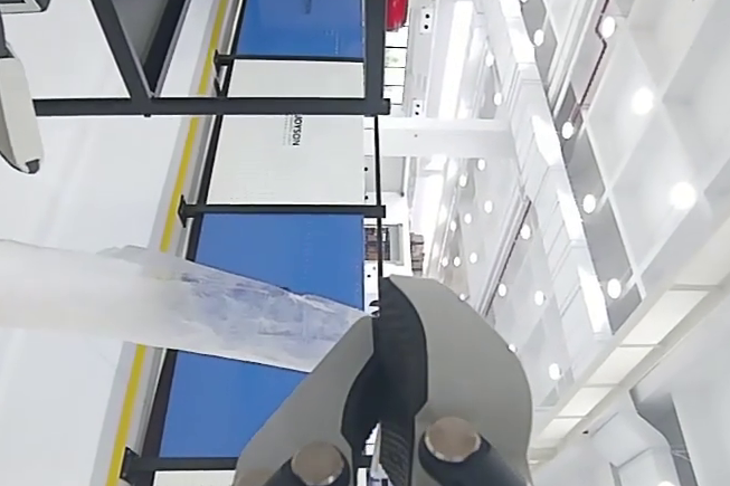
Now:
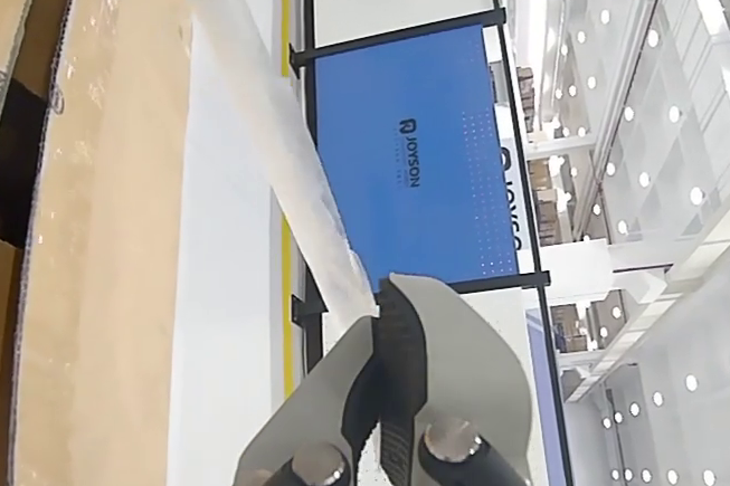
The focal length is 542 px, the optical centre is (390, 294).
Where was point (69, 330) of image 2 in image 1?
out of view
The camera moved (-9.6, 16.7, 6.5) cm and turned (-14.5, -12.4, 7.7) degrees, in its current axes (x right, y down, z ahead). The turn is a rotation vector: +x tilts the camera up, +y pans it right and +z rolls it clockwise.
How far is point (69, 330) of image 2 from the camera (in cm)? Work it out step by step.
Match in image 1: out of view, so can't triangulate
Estimated depth ~ 19.0 cm
